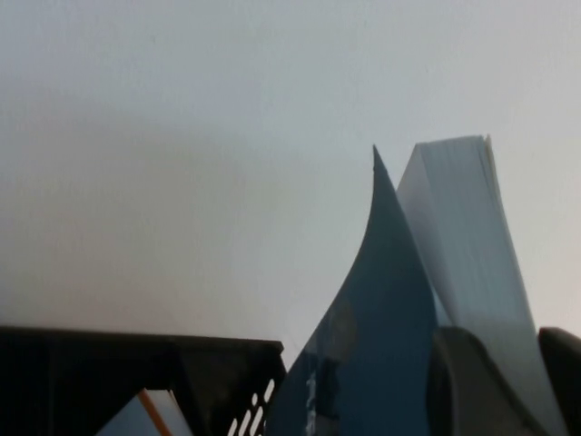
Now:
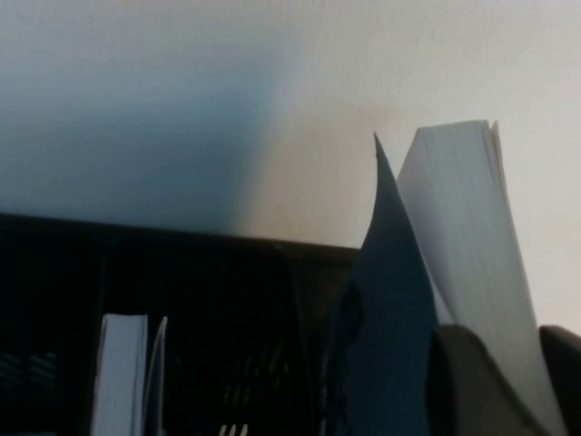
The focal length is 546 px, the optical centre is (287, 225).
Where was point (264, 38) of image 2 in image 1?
[141, 202]
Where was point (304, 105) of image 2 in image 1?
[168, 239]
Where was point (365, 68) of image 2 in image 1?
[205, 216]
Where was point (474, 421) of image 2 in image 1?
on the gripper
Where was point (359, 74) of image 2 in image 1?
[202, 220]
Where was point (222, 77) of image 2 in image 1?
[114, 225]
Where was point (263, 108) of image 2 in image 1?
[141, 242]
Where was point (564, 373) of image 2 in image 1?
on the gripper
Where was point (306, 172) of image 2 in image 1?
[172, 282]
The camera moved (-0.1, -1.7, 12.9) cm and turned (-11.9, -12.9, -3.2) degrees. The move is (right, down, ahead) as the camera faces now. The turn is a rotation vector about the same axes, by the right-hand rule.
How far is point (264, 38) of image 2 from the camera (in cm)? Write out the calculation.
Same point in image 1: (141, 202)
Lens distortion: small
With the camera's turn undone = (141, 202) rotated by (11.9, 12.9, 3.2) degrees = (270, 83)
Disparity in y = 83 - 38 = 45 px
Pixels from centre = 83 - 225 = -142 px
Depth = (focal length * move down - pixels from centre * move ahead) / disparity = (546 * (-1.7) - (-142) * 12.9) / 45 = (-928.2 - (-1831.8)) / 45 = 903.6 / 45 = 20.1 cm
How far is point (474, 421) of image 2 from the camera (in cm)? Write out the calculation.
Same point in image 1: it moves with the camera, so can't triangulate
Depth by eye: about 7.6 cm
